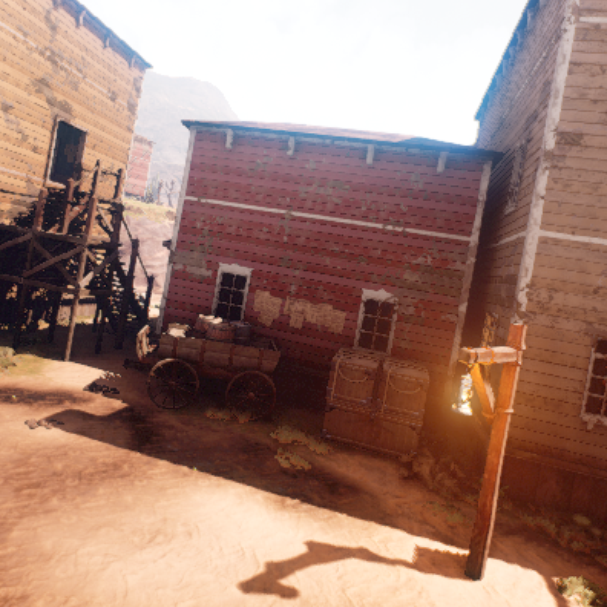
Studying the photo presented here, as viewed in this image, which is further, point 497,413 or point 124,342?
point 124,342

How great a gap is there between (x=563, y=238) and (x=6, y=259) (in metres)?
15.1

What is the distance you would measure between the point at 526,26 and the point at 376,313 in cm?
870

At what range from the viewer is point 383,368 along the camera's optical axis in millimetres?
10913

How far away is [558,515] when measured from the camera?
31.4ft

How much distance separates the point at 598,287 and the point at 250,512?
716 cm

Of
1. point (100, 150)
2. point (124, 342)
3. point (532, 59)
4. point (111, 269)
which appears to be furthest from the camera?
point (100, 150)

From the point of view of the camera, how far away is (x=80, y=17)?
15570 millimetres

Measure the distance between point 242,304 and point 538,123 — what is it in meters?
8.20

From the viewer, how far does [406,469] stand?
10.3 meters

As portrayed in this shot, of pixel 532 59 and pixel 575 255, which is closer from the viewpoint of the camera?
pixel 575 255

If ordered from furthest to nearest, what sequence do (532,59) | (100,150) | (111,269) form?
1. (100,150)
2. (111,269)
3. (532,59)

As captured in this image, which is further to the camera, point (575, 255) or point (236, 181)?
point (236, 181)

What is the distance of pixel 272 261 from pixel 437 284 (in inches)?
170

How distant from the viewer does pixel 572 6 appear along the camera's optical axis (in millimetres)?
9004

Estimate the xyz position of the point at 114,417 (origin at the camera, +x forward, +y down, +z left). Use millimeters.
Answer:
(9925, 2272, 3867)

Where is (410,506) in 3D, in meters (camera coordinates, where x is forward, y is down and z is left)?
(8.70, 3.35, -1.74)

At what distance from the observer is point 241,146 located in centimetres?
1328

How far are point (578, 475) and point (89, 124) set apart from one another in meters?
18.1

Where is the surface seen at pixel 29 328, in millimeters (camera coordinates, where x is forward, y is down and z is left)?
(15383, 771, 8876)

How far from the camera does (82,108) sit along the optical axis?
55.1ft

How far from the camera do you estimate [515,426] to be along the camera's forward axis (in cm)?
960

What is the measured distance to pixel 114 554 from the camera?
5.85 metres
